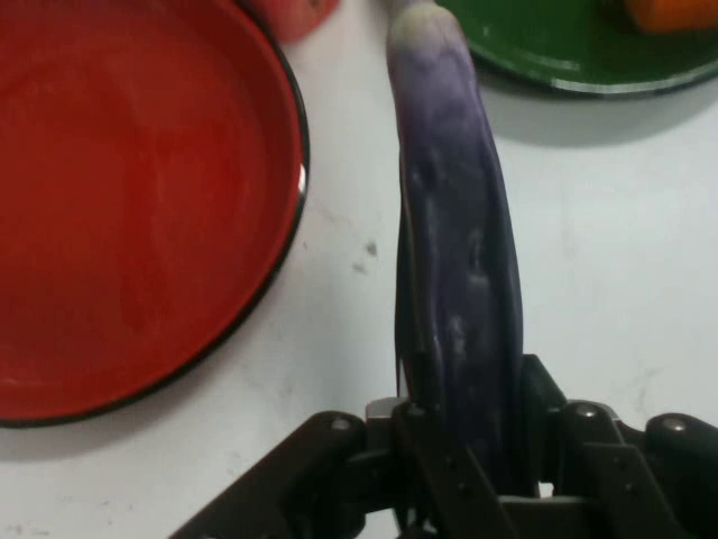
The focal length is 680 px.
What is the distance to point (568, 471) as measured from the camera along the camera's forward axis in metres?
0.129

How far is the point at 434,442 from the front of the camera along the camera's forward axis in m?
0.117

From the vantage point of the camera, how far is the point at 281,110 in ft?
1.066

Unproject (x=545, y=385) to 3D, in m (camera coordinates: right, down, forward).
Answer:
(0.042, 0.027, 0.155)

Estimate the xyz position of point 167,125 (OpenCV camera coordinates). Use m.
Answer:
(-0.099, -0.074, 0.352)

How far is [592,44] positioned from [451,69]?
21.9 cm

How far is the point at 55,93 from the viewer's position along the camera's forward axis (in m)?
0.359

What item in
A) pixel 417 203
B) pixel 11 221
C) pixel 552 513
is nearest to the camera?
pixel 552 513

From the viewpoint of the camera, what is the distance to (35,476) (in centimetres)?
31.3

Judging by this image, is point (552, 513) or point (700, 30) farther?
point (700, 30)

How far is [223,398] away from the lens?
1.043 feet

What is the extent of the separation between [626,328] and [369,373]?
12.1 centimetres

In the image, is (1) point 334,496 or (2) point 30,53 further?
(2) point 30,53

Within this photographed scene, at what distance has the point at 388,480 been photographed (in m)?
0.133

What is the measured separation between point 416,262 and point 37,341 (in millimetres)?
224

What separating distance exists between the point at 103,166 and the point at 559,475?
0.935 feet

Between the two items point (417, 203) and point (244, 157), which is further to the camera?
point (244, 157)

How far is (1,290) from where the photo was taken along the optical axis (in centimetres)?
32.8

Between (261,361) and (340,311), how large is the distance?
0.044m

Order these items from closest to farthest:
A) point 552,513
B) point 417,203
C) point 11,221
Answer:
point 552,513
point 417,203
point 11,221

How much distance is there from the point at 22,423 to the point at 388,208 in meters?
0.190

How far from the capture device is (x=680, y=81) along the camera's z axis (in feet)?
1.067

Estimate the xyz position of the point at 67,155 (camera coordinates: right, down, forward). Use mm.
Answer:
(-149, -58, 350)
